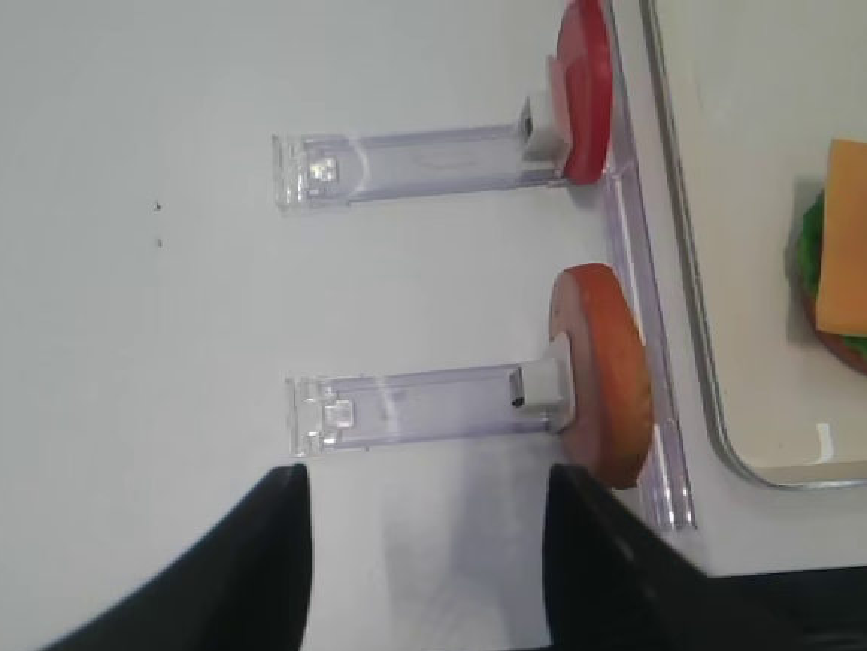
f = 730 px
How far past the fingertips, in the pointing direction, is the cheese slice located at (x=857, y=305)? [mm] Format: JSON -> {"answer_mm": 196}
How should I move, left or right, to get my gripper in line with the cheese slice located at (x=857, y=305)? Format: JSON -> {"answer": "right"}
